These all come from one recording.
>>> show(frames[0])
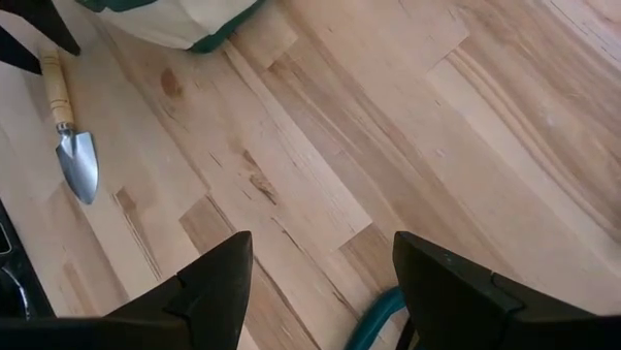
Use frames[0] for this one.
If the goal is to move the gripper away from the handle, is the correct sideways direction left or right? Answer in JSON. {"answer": "right"}
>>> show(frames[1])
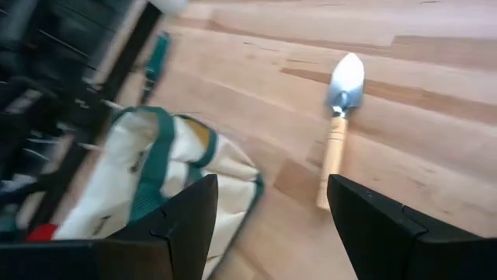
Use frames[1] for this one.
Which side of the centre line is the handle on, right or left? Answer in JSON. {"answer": "right"}
